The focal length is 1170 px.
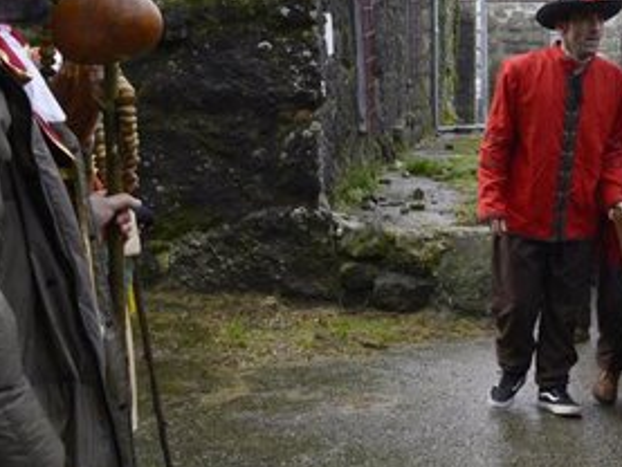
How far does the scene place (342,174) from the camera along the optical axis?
854cm

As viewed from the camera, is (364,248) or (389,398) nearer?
(389,398)

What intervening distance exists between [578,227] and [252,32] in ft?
9.46

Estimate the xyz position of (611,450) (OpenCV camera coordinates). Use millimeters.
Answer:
(1311, 950, 5032)

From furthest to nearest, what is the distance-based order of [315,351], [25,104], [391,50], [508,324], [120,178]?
[391,50]
[315,351]
[508,324]
[120,178]
[25,104]

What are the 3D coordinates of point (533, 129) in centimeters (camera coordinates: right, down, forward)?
(104, -49, 539)

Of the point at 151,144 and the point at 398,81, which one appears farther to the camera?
the point at 398,81

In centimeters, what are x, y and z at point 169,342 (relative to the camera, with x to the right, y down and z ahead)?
(-80, 62, 695)

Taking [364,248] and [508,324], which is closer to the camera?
[508,324]

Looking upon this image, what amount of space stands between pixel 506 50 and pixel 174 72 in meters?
16.9

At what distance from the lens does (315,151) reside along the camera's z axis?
7.42m

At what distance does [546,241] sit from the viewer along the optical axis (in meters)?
5.41

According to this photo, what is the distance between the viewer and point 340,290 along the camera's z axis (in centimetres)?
757

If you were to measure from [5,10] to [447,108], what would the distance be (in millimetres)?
16578

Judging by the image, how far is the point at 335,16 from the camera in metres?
8.48

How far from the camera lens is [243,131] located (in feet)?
24.7

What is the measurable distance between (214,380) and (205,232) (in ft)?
5.12

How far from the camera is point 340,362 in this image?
663 centimetres

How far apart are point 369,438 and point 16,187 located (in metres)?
3.48

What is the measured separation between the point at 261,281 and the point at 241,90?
1.22 metres

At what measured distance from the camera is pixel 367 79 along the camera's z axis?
9.84 meters

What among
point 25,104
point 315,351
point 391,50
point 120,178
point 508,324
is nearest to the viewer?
point 25,104

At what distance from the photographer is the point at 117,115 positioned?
116 inches
